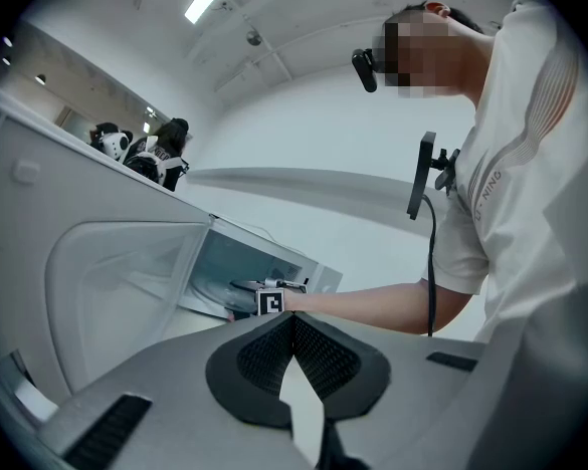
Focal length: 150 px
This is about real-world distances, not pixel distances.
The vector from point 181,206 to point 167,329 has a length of 289 mm.
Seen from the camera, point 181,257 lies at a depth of 230 mm.
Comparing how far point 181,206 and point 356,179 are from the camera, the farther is point 356,179.
